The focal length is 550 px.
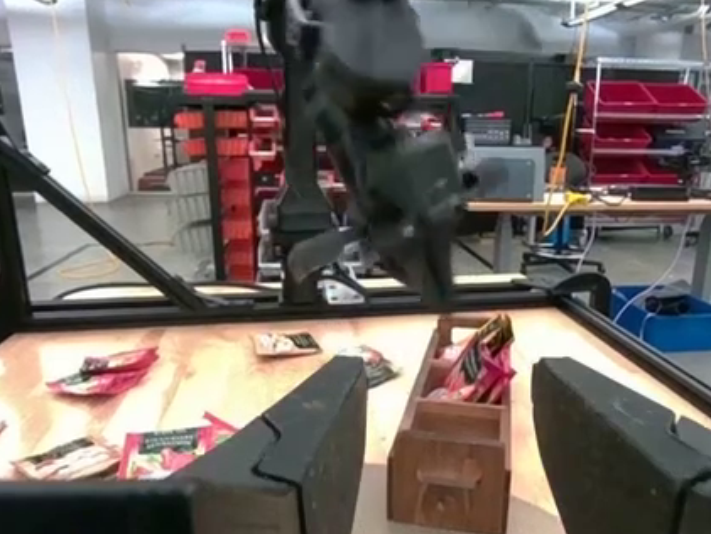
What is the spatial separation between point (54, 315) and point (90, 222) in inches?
5.30

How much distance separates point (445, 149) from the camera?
358 millimetres

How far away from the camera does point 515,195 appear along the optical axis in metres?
2.162

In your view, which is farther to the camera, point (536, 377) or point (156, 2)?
point (156, 2)

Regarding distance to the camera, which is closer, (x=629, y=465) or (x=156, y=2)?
(x=629, y=465)

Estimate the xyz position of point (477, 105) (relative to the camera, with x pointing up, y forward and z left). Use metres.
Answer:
(1.209, 4.065, -0.921)

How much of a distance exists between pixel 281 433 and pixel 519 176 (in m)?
2.215

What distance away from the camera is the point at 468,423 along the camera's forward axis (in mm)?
387

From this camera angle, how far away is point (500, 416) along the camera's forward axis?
0.379 metres

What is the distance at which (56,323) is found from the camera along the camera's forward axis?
0.720m

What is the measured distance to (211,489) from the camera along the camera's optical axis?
3.7cm

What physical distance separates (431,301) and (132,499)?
38.8 centimetres

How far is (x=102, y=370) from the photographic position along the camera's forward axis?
1.926 ft

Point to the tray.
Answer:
[448,423]

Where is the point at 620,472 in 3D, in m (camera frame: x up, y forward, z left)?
(-0.027, 0.068, -0.035)

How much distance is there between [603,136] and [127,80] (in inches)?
158.33

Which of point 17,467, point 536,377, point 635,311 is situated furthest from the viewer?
point 635,311

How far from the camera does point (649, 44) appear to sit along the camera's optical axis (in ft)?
16.041
